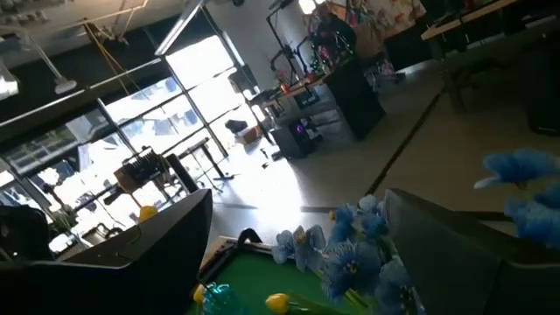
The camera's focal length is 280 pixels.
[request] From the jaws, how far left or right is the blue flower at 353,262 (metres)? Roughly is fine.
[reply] Close to 0.03 m right.
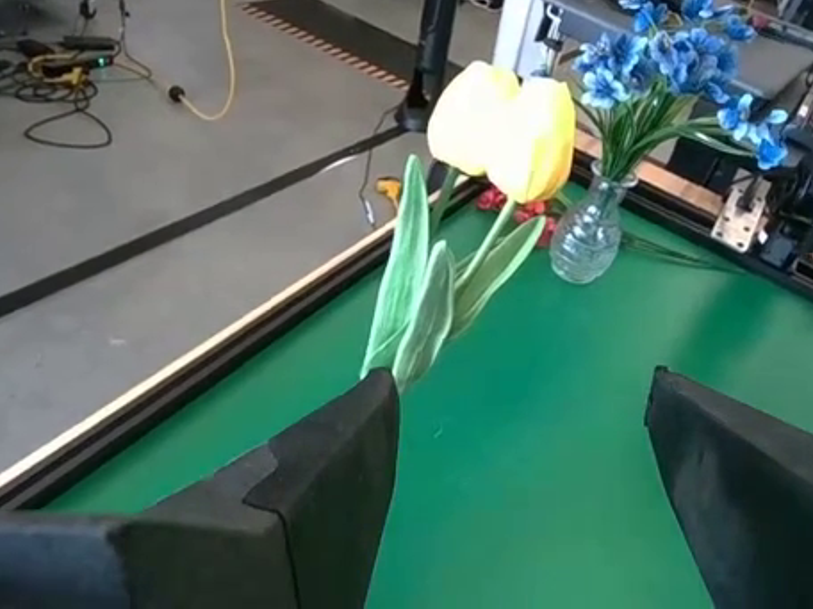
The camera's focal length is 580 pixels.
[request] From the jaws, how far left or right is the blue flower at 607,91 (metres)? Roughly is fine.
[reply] Close to 0.09 m right.
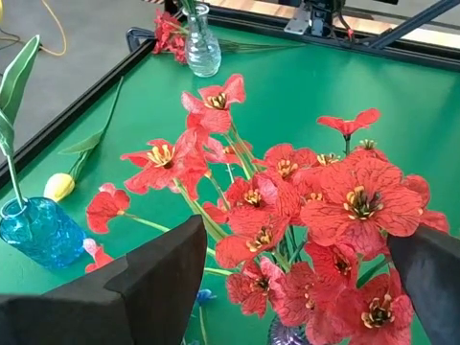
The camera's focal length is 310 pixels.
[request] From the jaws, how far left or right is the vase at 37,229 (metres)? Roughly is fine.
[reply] Close to 0.28 m left.
